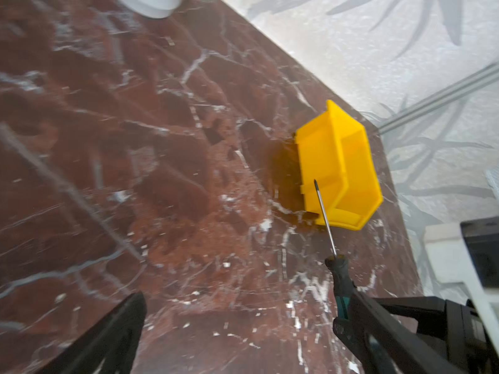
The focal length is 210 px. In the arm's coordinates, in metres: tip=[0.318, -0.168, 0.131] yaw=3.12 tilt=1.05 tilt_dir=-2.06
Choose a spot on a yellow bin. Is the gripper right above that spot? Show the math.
Yellow bin: at (331, 139)
Where the gripper would land: (159, 295)
Offset right in the picture ≈ 0.203 m
Offset up in the picture ≈ 0.197 m
Picture right, in the arm's axes = (cos(yaw), sin(yaw)) = (cos(3.12), sin(3.12)) = (-1.000, 0.022)
Picture up, in the arm's axes = (-sin(yaw), cos(yaw)) = (-0.022, -1.000)
Move = offset right * picture right + offset up * picture up = 0.203 * (-1.000, 0.022) + 0.197 * (-0.022, -1.000) = (-0.207, -0.193) m
Target = tip + move = (0.318, -0.168) + (-0.207, -0.193) = (0.111, -0.361) m
Length of the move = sqrt((-0.207)^2 + (-0.193)^2) = 0.283 m
Lined up (within 0.02 m)? 0.283 >= 0.02, so no
